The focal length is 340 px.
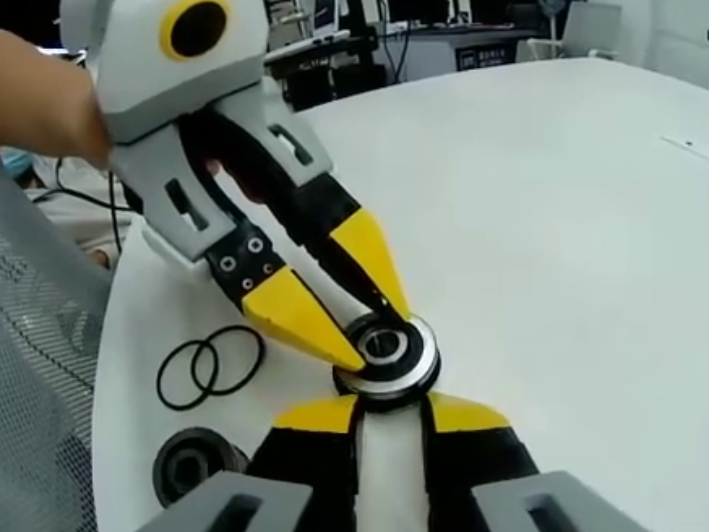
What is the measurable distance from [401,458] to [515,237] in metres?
0.141

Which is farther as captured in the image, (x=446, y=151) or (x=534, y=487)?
(x=446, y=151)

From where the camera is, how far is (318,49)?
570 millimetres

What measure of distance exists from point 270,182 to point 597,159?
0.278 m

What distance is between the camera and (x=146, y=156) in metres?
0.113

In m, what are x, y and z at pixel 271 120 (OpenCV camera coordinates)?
(-0.037, -0.063, 0.138)

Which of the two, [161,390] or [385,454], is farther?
[161,390]

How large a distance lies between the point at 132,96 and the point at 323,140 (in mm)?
320

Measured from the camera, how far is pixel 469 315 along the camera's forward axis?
0.508 feet

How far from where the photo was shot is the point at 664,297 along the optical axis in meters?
0.124

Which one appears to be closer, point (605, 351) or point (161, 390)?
point (605, 351)

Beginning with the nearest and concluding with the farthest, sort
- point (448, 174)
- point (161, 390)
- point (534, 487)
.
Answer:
point (534, 487) < point (161, 390) < point (448, 174)

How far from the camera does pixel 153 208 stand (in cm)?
11.0

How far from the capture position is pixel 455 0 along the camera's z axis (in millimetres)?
2734

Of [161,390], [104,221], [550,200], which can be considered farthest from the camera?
[104,221]

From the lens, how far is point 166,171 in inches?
4.54

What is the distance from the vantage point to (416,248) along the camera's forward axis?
20.1cm

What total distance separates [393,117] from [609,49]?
2045 millimetres

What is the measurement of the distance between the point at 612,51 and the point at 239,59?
2.316 m

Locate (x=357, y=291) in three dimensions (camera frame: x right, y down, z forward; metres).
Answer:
(0.001, 0.010, 0.140)

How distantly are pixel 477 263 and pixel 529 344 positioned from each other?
0.194 ft

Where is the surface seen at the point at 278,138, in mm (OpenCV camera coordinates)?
(-34, -55, 141)

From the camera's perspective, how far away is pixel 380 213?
9.42 inches
